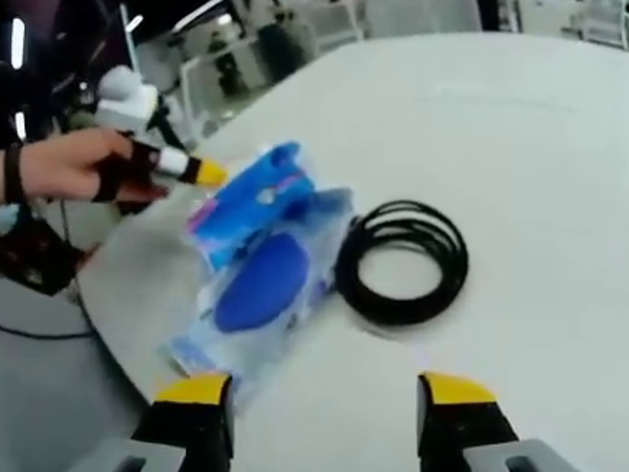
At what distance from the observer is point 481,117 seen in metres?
0.36

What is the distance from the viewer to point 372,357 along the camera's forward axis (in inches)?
7.67

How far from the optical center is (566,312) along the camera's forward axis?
0.511ft

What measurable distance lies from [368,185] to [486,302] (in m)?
0.18

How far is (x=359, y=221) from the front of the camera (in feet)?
0.86

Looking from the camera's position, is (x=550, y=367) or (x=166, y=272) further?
(x=166, y=272)

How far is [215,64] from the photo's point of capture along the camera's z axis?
3.81 metres

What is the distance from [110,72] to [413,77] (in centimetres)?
53.6

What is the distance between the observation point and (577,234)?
0.19m

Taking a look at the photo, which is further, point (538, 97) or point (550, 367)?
point (538, 97)

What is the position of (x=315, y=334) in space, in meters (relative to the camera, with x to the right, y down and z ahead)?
(0.001, 0.074, 0.223)

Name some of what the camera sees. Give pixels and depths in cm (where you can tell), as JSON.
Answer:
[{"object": "coiled black cable", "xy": [404, 260]}, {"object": "blue packet", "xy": [260, 270], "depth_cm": 27.7}]

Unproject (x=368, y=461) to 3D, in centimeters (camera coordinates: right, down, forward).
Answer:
(3.2, 13.4, 14.4)

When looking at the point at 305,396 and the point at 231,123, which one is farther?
the point at 231,123

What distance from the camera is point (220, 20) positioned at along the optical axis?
348.9 cm

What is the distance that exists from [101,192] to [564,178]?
0.49m

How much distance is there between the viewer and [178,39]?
3.57m

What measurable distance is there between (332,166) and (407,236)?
0.17 m
